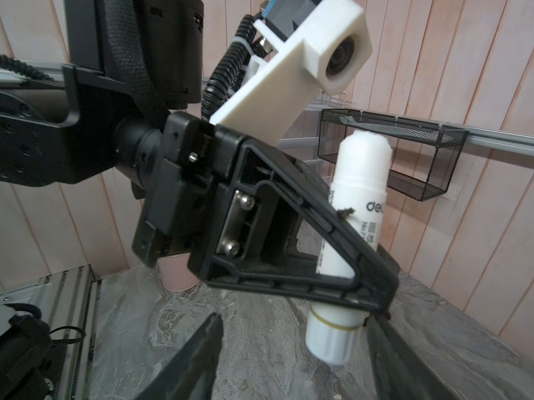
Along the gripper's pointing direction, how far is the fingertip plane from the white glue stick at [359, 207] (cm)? Approximately 1.9 cm.
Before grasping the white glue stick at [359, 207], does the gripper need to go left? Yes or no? No.
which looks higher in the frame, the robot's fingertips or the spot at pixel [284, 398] The robot's fingertips.
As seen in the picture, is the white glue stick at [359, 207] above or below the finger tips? Above.
